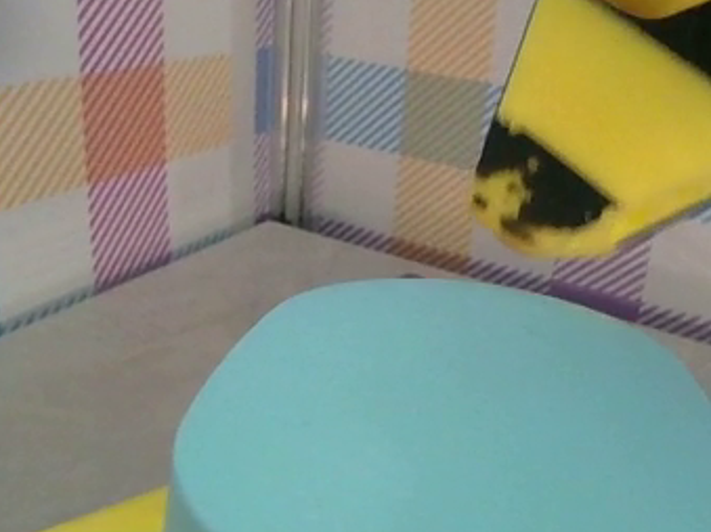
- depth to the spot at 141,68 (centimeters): 69.0
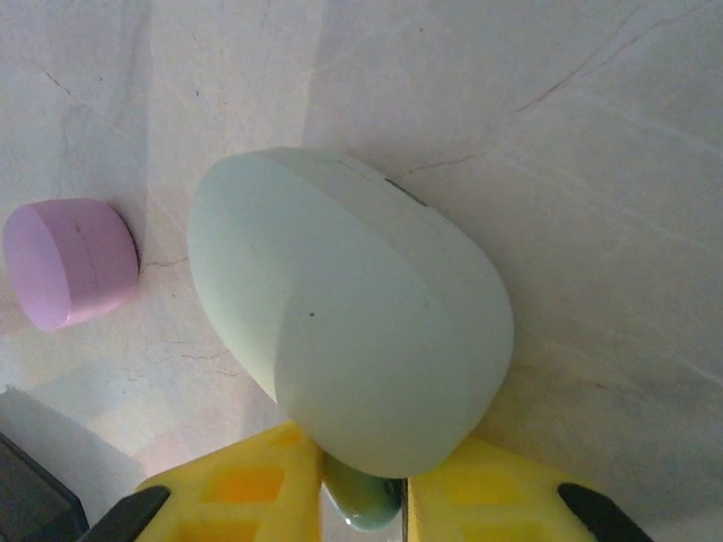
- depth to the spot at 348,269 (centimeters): 6.1
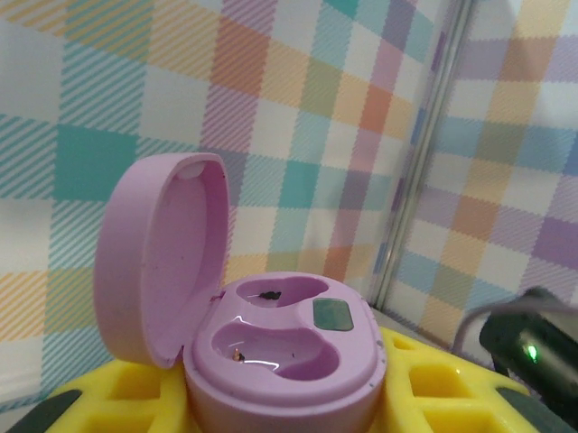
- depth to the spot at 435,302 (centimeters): 88.8
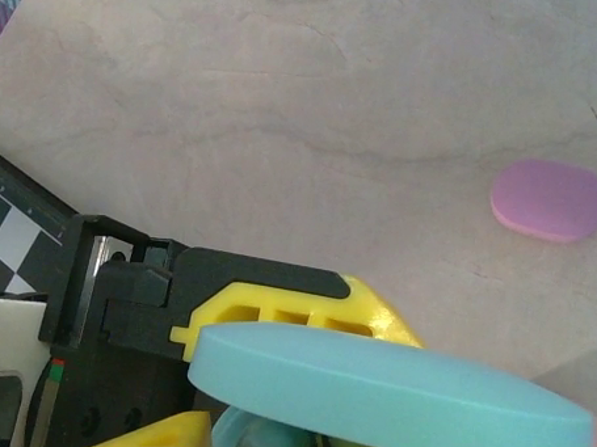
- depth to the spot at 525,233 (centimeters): 31.6
